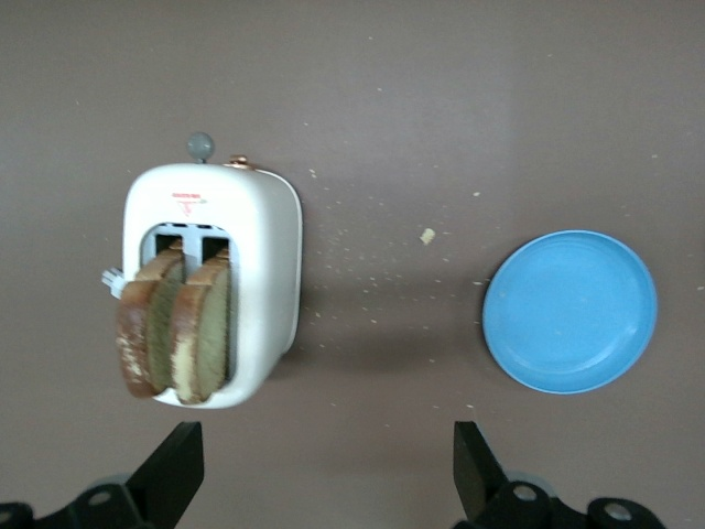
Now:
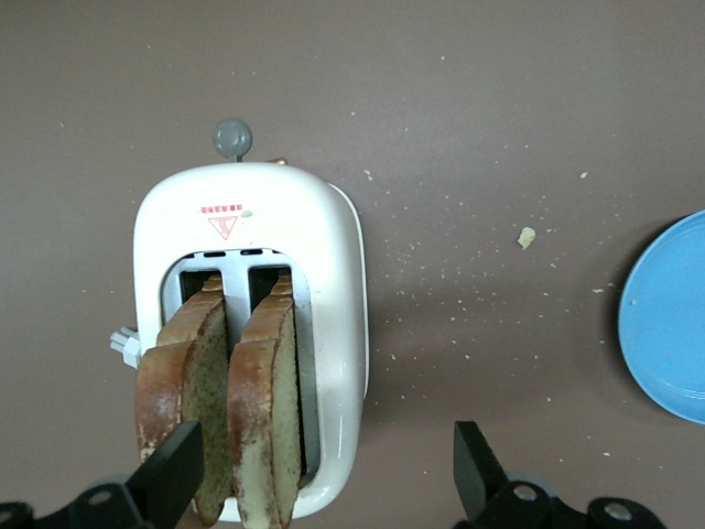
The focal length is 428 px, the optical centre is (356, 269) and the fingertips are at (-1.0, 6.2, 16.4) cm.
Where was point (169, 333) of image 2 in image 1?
[142, 273]
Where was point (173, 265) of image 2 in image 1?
[151, 229]
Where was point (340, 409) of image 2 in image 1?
[255, 339]
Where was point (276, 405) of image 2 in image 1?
[203, 324]
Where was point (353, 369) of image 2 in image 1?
[267, 315]
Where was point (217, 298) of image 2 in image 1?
[178, 254]
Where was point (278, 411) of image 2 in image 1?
[205, 329]
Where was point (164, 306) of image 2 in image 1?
[143, 256]
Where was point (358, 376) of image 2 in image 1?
[272, 321]
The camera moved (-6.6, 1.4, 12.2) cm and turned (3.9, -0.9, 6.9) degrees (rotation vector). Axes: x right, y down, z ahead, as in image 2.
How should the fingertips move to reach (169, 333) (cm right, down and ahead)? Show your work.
In image 1: (142, 273)
Lens distortion: small
Without the rotation = (142, 273) rotated by (-3.9, 0.9, -6.9) degrees = (153, 327)
Shift in x = 153 - 169 = -16 px
Pixels from centre = 153 - 356 = -203 px
Depth = (focal length × move right - pixels from centre × move ahead) / shift = (428 × (-6.6) - (-203) × 12.2) / (-16) = (-2824.8 - (-2476.6)) / (-16) = -348.2 / (-16) = 21.8 cm
Right of the camera = (x - centre x) × depth / focal length = (169 - 356) × 21.8 / 428 = -9.5 cm
Down from the camera = (y - centre y) × depth / focal length = (333 - 269) × 21.8 / 428 = 3.3 cm
Offset = (right, down, depth) - fingertips = (-9.5, 3.3, 21.8) - (-1.0, 6.2, 16.4) = (-8.5, -2.9, 5.4) cm
Is that point where the fingertips would close? no
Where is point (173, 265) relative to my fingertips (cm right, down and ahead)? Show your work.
In image 1: (151, 229)
Lens distortion: small
Without the rotation = (151, 229) rotated by (-3.9, 0.9, -6.9) degrees = (158, 283)
Shift in y = 283 - 265 = 18 px
Pixels from centre = 283 - 269 = 14 px
Depth = (focal length × move down - pixels from centre × move ahead) / shift = (428 × 1.4 - 14 × 12.2) / 18 = (599.2 - 170.8) / 18 = 428.4 / 18 = 23.8 cm
Right of the camera = (x - centre x) × depth / focal length = (173 - 356) × 23.8 / 428 = -10.2 cm
Down from the camera = (y - centre y) × depth / focal length = (265 - 269) × 23.8 / 428 = -0.2 cm
Offset = (right, down, depth) - fingertips = (-10.2, -0.2, 23.8) - (-1.0, 6.2, 16.4) = (-9.2, -6.4, 7.4) cm
Is that point where the fingertips would close? no
